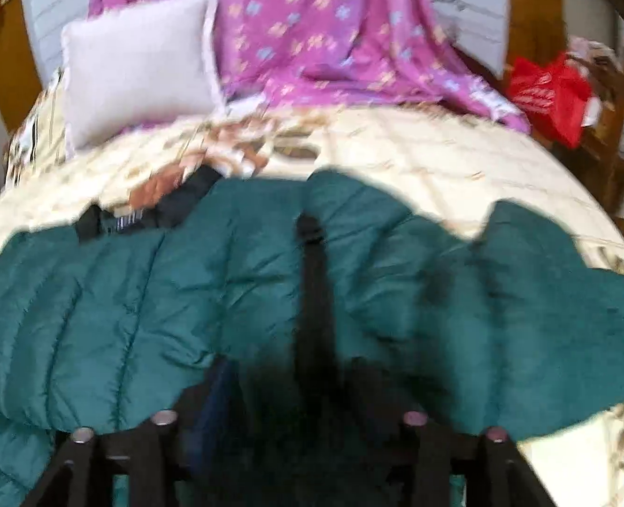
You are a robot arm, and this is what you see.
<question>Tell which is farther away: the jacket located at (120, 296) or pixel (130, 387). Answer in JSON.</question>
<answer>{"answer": "jacket located at (120, 296)"}</answer>
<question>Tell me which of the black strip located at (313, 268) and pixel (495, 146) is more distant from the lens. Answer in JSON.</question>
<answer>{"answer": "pixel (495, 146)"}</answer>
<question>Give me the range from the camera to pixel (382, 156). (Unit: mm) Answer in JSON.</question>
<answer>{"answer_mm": 343}</answer>
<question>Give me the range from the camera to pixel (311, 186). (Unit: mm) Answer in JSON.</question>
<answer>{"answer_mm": 226}</answer>
